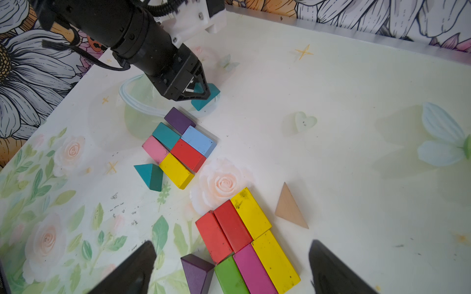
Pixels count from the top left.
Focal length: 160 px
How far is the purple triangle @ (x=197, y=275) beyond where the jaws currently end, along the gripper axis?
I'd say 0.057 m.
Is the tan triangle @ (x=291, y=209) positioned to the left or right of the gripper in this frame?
Easy: right.
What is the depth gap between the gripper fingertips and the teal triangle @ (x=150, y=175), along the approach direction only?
Approx. 0.163 m.
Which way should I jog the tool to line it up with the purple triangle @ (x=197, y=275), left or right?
Left.
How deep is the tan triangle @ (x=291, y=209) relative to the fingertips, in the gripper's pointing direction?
That'd be 0.092 m.
